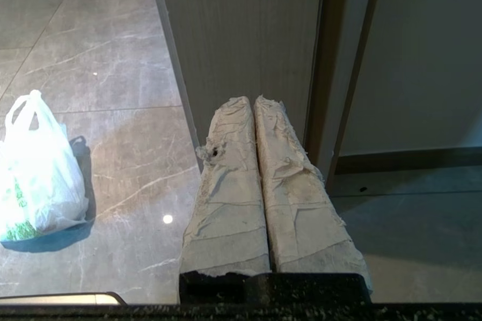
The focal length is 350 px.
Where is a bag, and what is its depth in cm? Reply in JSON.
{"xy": [33, 182], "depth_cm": 77.4}
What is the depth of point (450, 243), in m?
0.804
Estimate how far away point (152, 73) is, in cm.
127.4
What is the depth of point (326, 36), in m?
0.440
